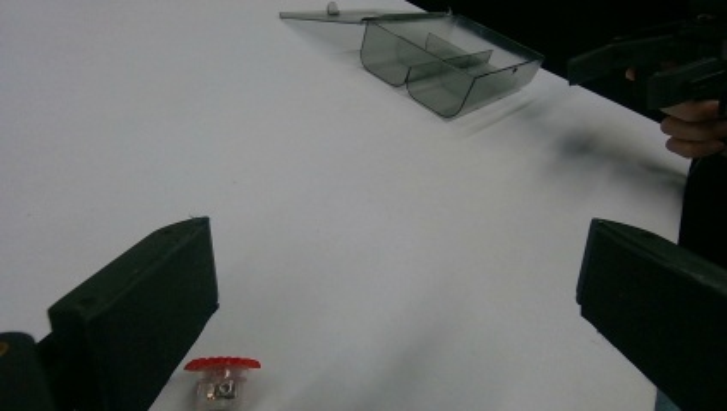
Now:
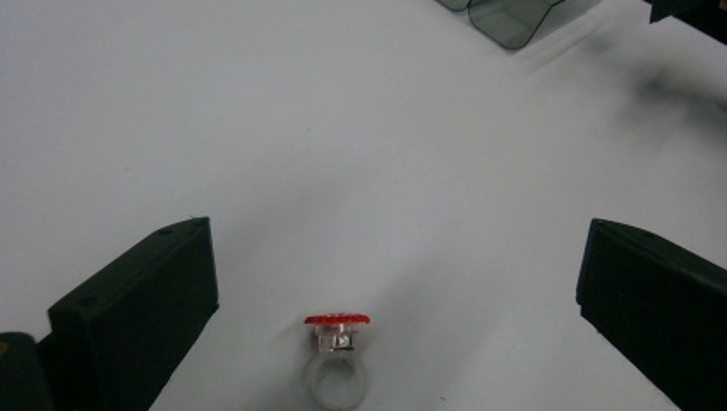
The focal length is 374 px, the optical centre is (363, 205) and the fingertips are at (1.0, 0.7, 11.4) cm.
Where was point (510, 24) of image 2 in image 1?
[447, 97]
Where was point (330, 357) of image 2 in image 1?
[209, 407]
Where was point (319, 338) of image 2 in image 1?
[200, 386]
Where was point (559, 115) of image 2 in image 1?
[493, 171]
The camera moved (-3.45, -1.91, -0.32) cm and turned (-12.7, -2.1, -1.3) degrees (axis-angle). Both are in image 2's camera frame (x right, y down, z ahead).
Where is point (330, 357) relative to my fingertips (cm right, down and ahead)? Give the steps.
Match in image 1: (209, 407)
Lens distortion: small
Corrected for the turn = (209, 407) rotated by (12.7, 2.1, 1.3) degrees = (234, 305)
Parallax in x = 234 - 330 = -96 px
Pixels from centre = 234 - 363 = -129 px
Depth = (focal length * move right - pixels from centre * move ahead) / parallax = (374 * (-3.45) - (-129) * (-0.32)) / (-96) = (-1290.3 - 41.28) / (-96) = -1331.58 / (-96) = 13.9 cm
Right of the camera = (x - centre x) * depth / focal length = (330 - 363) * 13.9 / 374 = -1.2 cm
Down from the camera = (y - centre y) * depth / focal length = (357 - 205) * 13.9 / 374 = 5.6 cm
Offset = (right, down, depth) - fingertips = (-1.2, 5.6, 13.9) - (1.0, 0.7, 11.4) = (-2.2, 4.9, 2.5) cm
Would the fingertips close on that exact spot? no
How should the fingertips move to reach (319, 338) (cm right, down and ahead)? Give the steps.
Match in image 1: (200, 386)
Lens distortion: small
Corrected for the turn = (200, 386) rotated by (12.7, 2.1, 1.3) degrees = (225, 287)
Parallax in x = 225 - 319 = -94 px
Pixels from centre = 225 - 363 = -138 px
Depth = (focal length * move right - pixels from centre * move ahead) / parallax = (374 * (-3.45) - (-138) * (-0.32)) / (-94) = (-1290.3 - 44.16) / (-94) = -1334.46 / (-94) = 14.2 cm
Right of the camera = (x - centre x) * depth / focal length = (319 - 363) * 14.2 / 374 = -1.7 cm
Down from the camera = (y - centre y) * depth / focal length = (338 - 205) * 14.2 / 374 = 5.0 cm
Offset = (right, down, depth) - fingertips = (-1.7, 5.0, 14.2) - (1.0, 0.7, 11.4) = (-2.7, 4.3, 2.8) cm
Would the fingertips close on that exact spot? no
